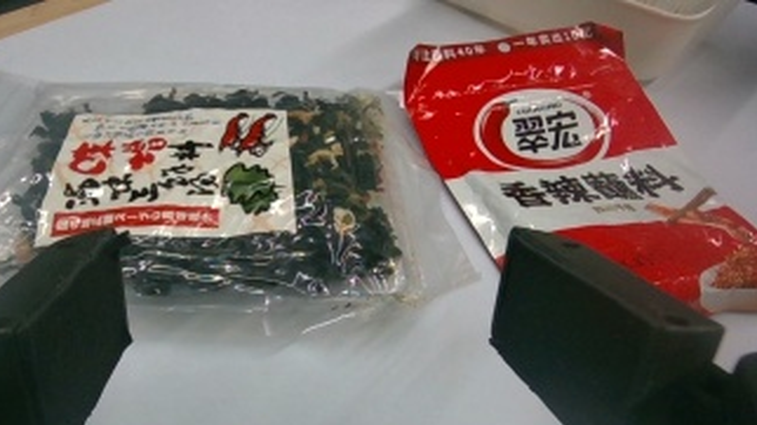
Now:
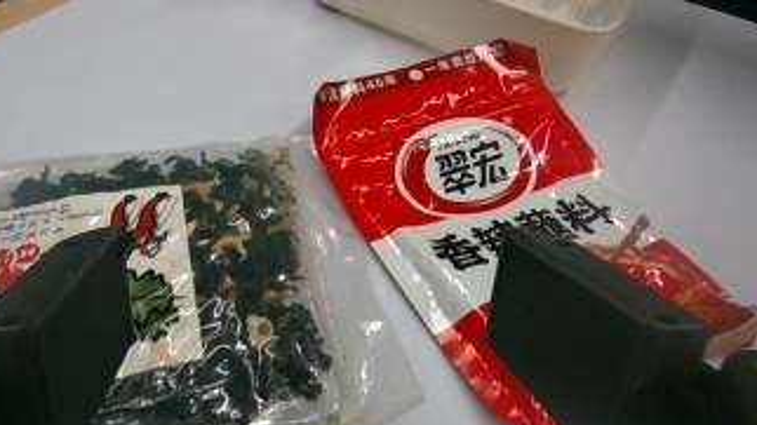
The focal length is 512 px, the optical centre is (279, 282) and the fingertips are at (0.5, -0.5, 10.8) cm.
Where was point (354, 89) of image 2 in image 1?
[445, 54]
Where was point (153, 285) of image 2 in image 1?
[259, 175]
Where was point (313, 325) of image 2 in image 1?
[389, 225]
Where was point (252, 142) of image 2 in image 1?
[349, 90]
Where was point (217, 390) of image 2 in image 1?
[304, 257]
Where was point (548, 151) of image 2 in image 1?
[623, 125]
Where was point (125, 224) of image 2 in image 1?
[238, 132]
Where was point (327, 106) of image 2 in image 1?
[419, 65]
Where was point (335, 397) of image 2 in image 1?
[401, 280]
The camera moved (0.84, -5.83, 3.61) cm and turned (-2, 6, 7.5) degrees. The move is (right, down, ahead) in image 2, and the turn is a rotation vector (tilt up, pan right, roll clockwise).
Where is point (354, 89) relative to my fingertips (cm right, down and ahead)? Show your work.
Match in image 1: (445, 54)
Lens distortion: small
Corrected for the turn = (445, 54) rotated by (2, -6, -7.5) degrees = (358, 22)
Disparity in y = 22 - 89 = -67 px
Pixels from centre = 22 - 282 = -260 px
Depth = (focal length · move down - pixels from centre · move ahead) / disparity = (512 · (-5.83) - (-260) · 3.61) / (-67) = (-2984.96 - (-938.6)) / (-67) = -2046.36 / (-67) = 30.5 cm
Right of the camera = (x - centre x) · depth / focal length = (354 - 279) · 30.5 / 512 = 4.5 cm
Down from the camera = (y - centre y) · depth / focal length = (89 - 282) · 30.5 / 512 = -11.5 cm
From the fingertips = (right, down, depth) - fingertips = (4.5, -11.5, 30.5) - (0.5, -0.5, 10.8) = (4.0, -11.0, 19.7) cm
If I closed now, would that point be between the fingertips? no
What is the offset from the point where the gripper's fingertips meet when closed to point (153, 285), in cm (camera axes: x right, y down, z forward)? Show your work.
Match in image 1: (259, 175)
Lens distortion: small
Corrected for the turn = (259, 175) rotated by (2, -6, -7.5) degrees = (189, 162)
Disparity in y = 162 - 285 = -123 px
Pixels from centre = 162 - 282 = -120 px
Depth = (focal length · move down - pixels from centre · move ahead) / disparity = (512 · (-5.83) - (-120) · 3.61) / (-123) = (-2984.96 - (-433.2)) / (-123) = -2551.76 / (-123) = 20.7 cm
Right of the camera = (x - centre x) · depth / focal length = (153 - 279) · 20.7 / 512 = -5.1 cm
Down from the camera = (y - centre y) · depth / focal length = (285 - 282) · 20.7 / 512 = 0.1 cm
From the fingertips = (right, down, depth) - fingertips = (-5.1, 0.1, 20.7) - (0.5, -0.5, 10.8) = (-5.6, 0.6, 9.9) cm
If I closed now, would that point be between the fingertips? no
